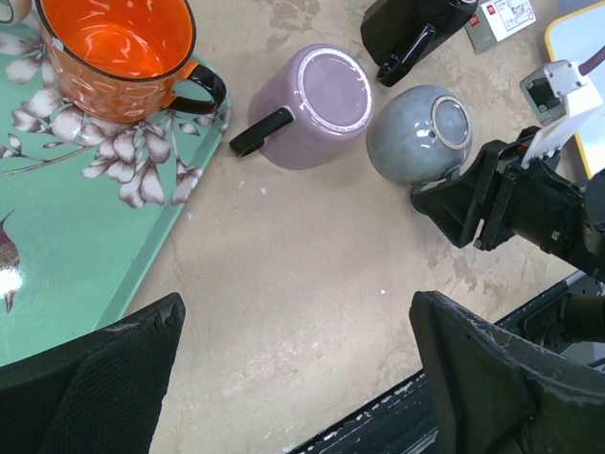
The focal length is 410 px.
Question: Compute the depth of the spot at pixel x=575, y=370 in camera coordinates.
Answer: 7.6 cm.

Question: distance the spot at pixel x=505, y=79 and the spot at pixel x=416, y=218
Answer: 28.3 cm.

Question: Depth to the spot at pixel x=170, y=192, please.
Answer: 34.3 cm.

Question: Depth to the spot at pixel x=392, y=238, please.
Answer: 44.6 cm.

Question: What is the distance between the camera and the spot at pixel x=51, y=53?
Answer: 26.1 cm.

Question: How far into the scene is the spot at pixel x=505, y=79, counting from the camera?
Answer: 57.6 cm.

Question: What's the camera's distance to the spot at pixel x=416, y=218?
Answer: 46.5 cm.

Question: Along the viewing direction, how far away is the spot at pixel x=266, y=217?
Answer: 38.3 cm.

